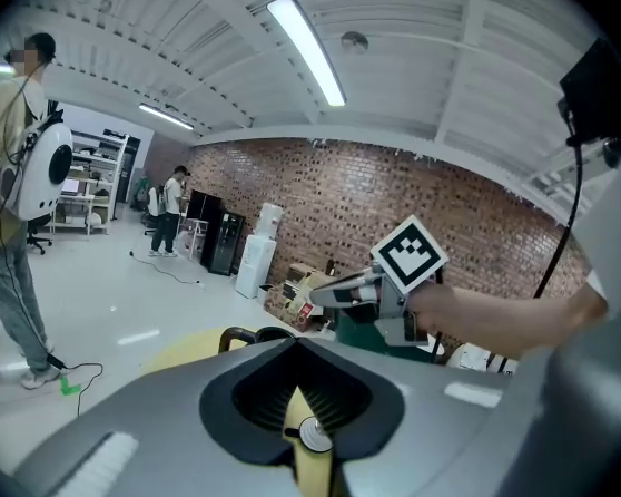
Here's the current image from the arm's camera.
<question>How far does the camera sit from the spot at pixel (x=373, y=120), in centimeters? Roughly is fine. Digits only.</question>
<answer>197</answer>
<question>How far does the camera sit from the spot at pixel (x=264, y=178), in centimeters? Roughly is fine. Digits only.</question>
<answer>258</answer>
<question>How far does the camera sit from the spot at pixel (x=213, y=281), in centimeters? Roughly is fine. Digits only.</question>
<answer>225</answer>
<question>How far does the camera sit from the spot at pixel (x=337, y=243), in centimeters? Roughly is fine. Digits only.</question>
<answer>210</answer>
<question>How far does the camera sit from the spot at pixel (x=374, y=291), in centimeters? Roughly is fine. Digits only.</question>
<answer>22</answer>
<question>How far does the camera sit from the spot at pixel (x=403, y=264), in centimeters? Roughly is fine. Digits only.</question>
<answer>18</answer>
